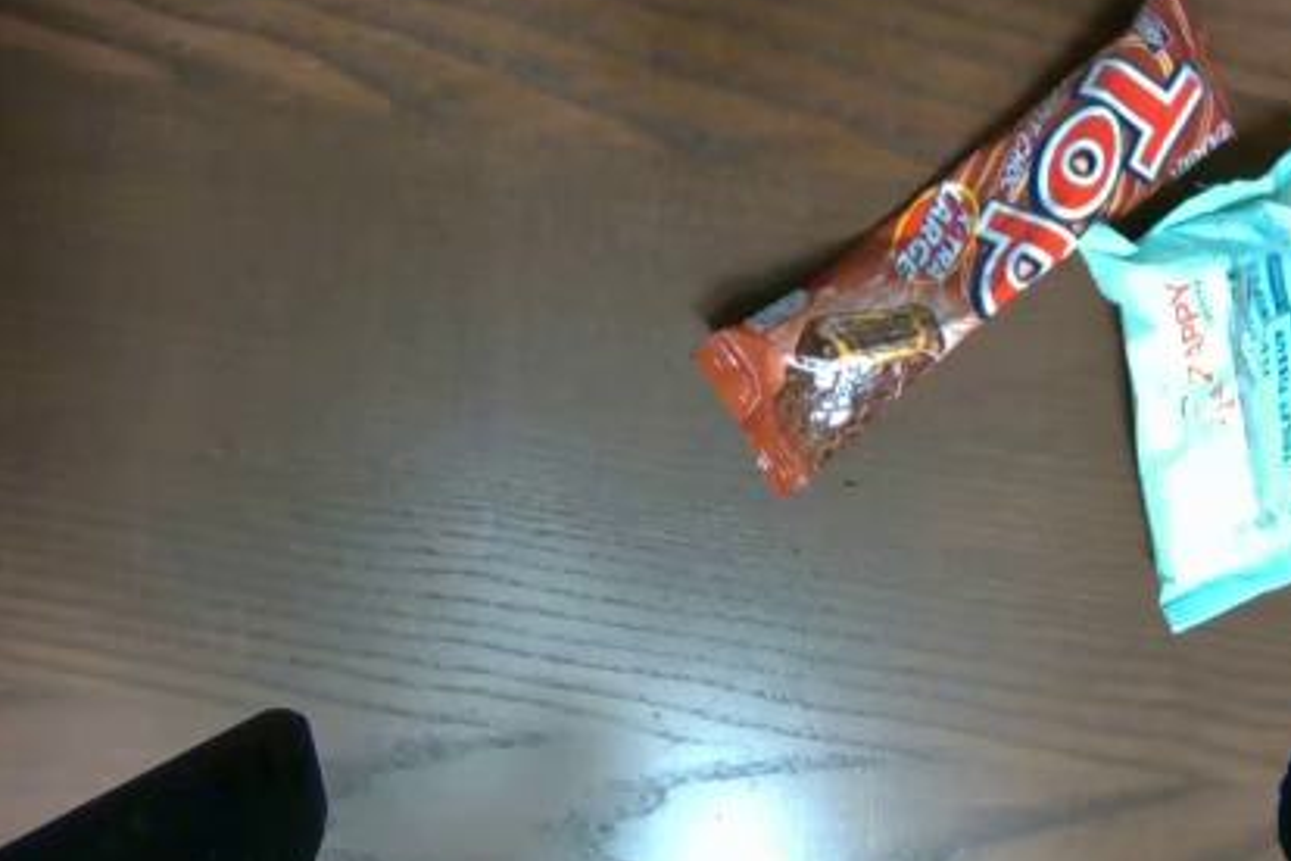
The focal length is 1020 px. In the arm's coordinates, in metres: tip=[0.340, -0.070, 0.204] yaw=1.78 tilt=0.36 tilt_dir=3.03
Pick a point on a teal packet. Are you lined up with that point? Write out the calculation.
Teal packet: at (1236, 288)
Going straight down, the gripper lands at: (709, 445)
Gap right in the image ≈ 0.144 m
Gap up in the image ≈ 0.048 m
Image right, in the arm's axes = (cos(yaw), sin(yaw)) = (cos(1.78), sin(1.78)) = (-0.208, 0.978)
Image up, in the arm's axes = (-sin(yaw), cos(yaw)) = (-0.978, -0.208)
Move = gap right × image right + gap up × image up = 0.144 × (-0.208, 0.978) + 0.048 × (-0.978, -0.208) = (-0.077, 0.131) m
Target = tip + move = (0.340, -0.070) + (-0.077, 0.131) = (0.263, 0.061) m
Length of the move = √((-0.077)² + 0.131²) = 0.152 m
Lined up (within 0.02 m)? 0.152 ≥ 0.02, so no
